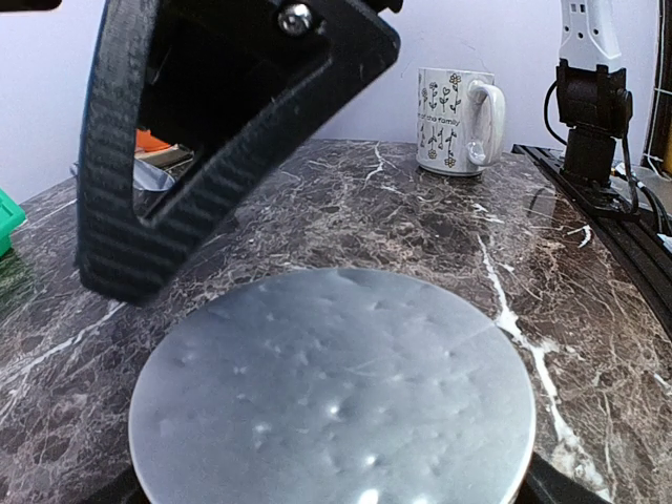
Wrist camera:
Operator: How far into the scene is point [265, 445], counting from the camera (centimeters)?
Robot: Maybe 5.3 cm.
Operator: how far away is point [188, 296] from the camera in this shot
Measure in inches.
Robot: Its depth is about 7.8 in.
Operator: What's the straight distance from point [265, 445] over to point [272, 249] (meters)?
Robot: I'd say 0.194 m.
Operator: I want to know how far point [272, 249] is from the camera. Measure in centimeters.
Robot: The depth is 24.2 cm.
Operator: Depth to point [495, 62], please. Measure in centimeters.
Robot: It's about 51.8 cm away.
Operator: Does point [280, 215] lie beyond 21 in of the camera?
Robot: no
